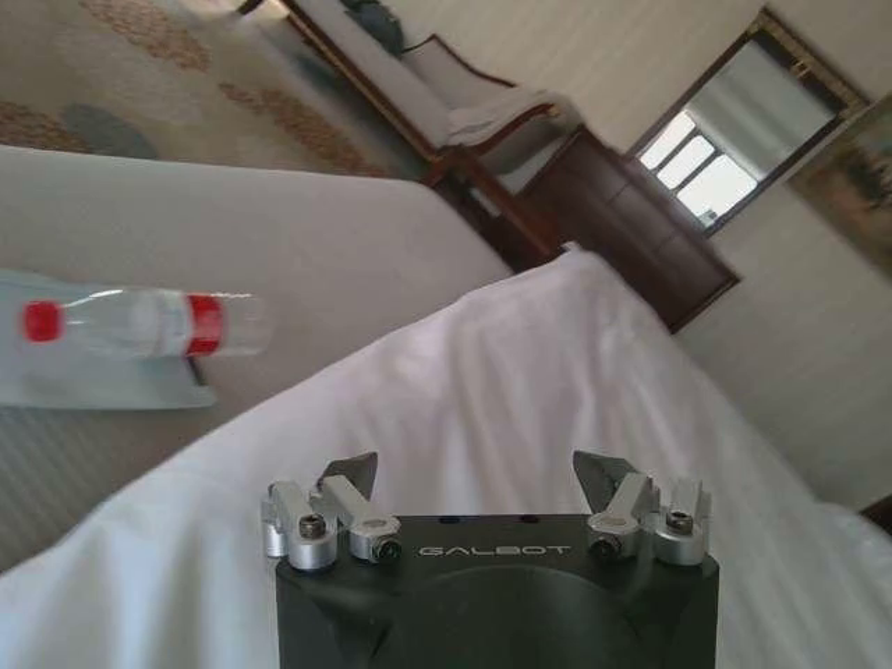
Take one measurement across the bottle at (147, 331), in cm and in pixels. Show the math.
True size ≈ 6.0 cm
Endpoints: (147, 289), (147, 357)
Size in pixels = 357 − 289 = 68 px
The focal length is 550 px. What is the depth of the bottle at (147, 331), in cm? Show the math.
Distance = focal length × true size / size in pixels = 550 × 6.0 / 68 = 48.5 cm
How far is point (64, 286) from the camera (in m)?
0.49
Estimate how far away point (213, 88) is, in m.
2.18
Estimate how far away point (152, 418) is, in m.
0.46
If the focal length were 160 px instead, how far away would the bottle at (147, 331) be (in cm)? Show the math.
Distance = focal length × true size / size in pixels = 160 × 6.0 / 68 = 14.1 cm
